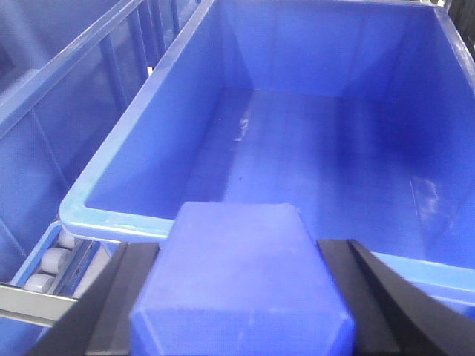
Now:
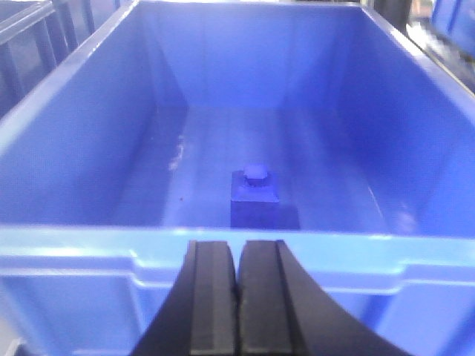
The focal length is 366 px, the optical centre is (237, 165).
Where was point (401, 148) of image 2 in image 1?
[445, 159]
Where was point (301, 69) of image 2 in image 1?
[365, 62]
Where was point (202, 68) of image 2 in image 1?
[271, 56]
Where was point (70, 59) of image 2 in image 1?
[162, 62]
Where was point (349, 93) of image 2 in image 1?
[410, 91]
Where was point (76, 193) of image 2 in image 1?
[161, 172]
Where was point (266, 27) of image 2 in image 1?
[336, 21]
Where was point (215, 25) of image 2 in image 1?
[286, 17]
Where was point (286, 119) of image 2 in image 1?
[345, 109]
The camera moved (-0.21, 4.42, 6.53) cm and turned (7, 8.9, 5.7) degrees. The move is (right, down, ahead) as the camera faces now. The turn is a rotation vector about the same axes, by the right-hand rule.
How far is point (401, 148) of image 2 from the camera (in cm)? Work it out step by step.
In image 1: (445, 159)
Lens distortion: small
With the camera's turn undone = (445, 159) rotated by (-7, -8.9, -5.7) degrees = (376, 186)
Parallax in y = 186 - 148 = 38 px
Pixels from centre = 186 - 165 = 21 px
Depth = (focal length * move down - pixels from centre * move ahead) / parallax = (366 * 4.42 - 21 * 6.53) / 38 = (1617.72 - 137.13) / 38 = 1480.59 / 38 = 39.0 cm
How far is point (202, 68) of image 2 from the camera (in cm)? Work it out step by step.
In image 1: (271, 56)
Lens distortion: small
With the camera's turn undone = (271, 56) rotated by (-7, -8.9, -5.7) degrees = (205, 103)
Parallax in y = 103 - 68 = 35 px
Pixels from centre = 103 - 165 = -62 px
Depth = (focal length * move down - pixels from centre * move ahead) / parallax = (366 * 4.42 - (-62) * 6.53) / 35 = (1617.72 - (-404.86)) / 35 = 2022.58 / 35 = 57.8 cm
